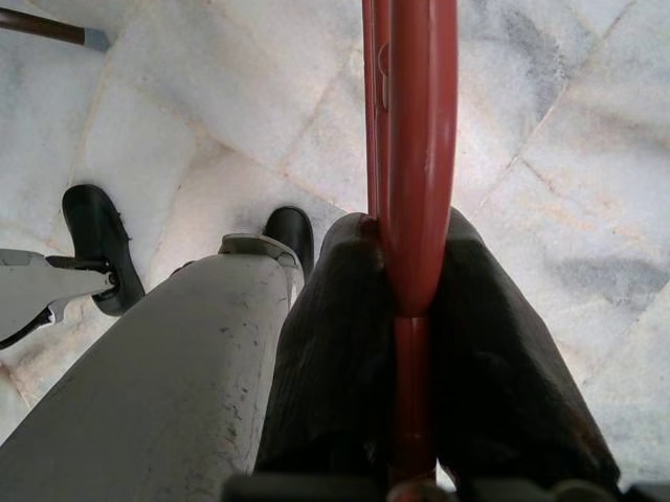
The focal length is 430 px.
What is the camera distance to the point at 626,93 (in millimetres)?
627

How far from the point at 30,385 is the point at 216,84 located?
560 mm

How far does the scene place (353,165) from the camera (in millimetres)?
618

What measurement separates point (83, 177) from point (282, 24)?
0.354 m

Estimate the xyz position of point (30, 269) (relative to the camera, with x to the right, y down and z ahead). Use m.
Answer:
(-0.299, 0.022, 0.413)

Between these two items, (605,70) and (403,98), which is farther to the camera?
(605,70)

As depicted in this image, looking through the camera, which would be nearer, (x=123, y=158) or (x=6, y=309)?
(x=6, y=309)

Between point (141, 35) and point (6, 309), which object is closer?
point (6, 309)

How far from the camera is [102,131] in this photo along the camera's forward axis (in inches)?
23.32

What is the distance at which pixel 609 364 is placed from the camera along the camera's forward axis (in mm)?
693

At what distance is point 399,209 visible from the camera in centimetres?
6.0

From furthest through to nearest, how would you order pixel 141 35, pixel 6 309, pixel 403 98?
pixel 141 35 → pixel 6 309 → pixel 403 98

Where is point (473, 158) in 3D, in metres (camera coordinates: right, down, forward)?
(0.203, -0.130, 0.626)

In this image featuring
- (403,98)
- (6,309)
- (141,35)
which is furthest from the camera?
(141,35)

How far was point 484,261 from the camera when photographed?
6.6 cm

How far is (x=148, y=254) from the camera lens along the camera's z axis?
0.626 meters

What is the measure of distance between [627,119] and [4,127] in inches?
35.35

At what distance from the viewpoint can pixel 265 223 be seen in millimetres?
626

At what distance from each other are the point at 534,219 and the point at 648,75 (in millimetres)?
265

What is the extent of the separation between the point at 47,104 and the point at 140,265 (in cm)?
25.3

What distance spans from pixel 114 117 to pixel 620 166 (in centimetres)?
74.8

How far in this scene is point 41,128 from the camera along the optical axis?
589 millimetres

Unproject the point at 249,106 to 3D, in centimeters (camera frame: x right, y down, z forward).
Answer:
(-12.1, -19.7, 59.5)
